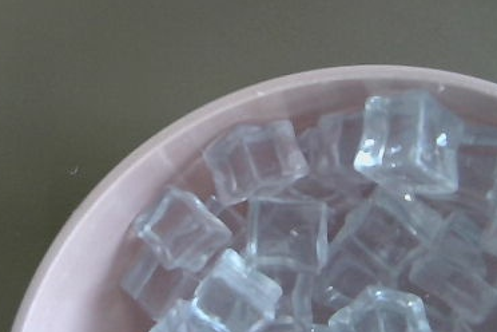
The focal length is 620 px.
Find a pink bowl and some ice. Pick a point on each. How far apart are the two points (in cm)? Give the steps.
Pink bowl: pixel (76, 327), depth ≈ 20.1 cm
Ice: pixel (183, 233), depth ≈ 20.7 cm
Offset across the image ≈ 4.5 cm
Depth offset = 20.7 - 20.1 = 0.6 cm
Straight-line distance = √(offset across the image² + depth offset²) = √(4.5² + 0.6²) = 4.5 cm
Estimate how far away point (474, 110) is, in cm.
17.3
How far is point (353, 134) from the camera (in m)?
0.198
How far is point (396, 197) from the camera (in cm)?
19.4
